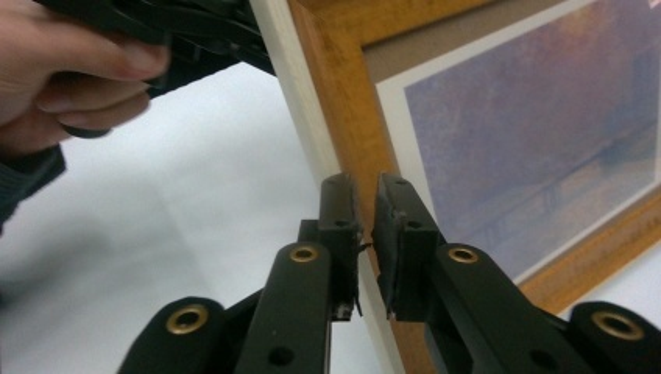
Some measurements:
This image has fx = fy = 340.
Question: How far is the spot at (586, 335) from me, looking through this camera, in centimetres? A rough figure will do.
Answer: 5 cm.

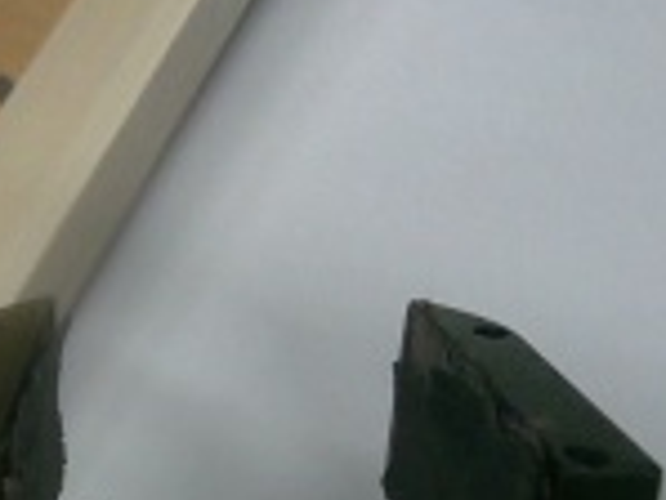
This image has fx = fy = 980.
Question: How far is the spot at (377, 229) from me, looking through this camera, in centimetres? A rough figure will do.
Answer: 18 cm.

